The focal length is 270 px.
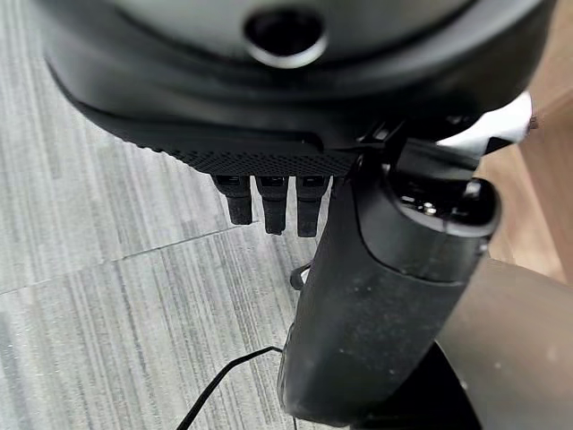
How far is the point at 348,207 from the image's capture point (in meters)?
0.062

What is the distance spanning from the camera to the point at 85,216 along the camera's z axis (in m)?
0.614

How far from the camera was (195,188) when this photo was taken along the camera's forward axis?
24.99 inches

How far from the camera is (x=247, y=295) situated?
2.027ft

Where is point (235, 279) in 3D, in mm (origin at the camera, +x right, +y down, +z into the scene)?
(-144, 125, 621)

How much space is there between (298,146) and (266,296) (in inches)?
23.24

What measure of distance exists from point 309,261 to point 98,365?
1.655 ft

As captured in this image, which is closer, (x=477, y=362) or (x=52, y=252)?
(x=477, y=362)

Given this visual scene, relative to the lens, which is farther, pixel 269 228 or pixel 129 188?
pixel 129 188

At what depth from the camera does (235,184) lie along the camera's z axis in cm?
13.0

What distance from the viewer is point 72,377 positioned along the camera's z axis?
22.50 inches

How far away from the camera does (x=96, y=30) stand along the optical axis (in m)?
0.042

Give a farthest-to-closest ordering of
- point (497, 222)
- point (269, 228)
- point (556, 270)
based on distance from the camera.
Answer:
point (556, 270), point (269, 228), point (497, 222)

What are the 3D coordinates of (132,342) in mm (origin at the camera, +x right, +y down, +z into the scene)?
(-360, 256, 589)

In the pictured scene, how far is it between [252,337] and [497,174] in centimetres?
64.4

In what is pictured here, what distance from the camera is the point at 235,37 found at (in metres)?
0.044

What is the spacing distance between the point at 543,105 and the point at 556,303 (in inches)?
21.77

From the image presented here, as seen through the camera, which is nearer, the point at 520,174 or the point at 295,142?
the point at 295,142

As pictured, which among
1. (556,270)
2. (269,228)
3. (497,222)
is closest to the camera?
(497,222)

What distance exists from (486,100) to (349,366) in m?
0.069

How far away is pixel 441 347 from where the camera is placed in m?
0.068

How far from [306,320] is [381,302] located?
2.7 centimetres

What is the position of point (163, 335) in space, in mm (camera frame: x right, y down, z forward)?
(-296, 243, 595)
